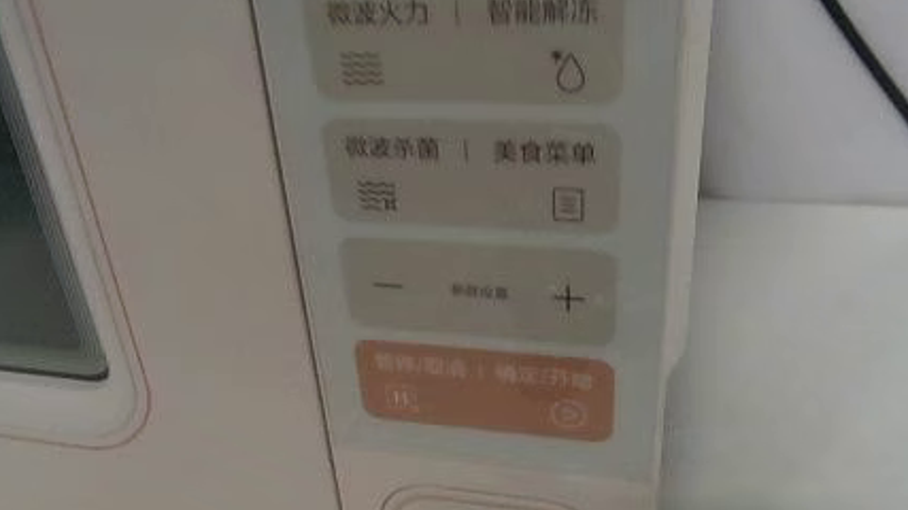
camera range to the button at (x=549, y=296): 17.3 centimeters
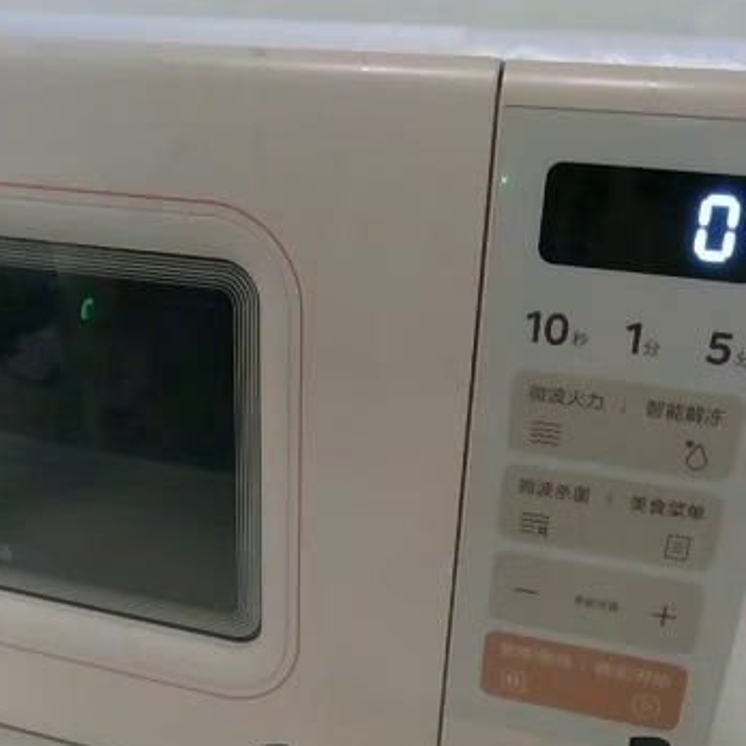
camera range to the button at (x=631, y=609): 23.7 centimeters
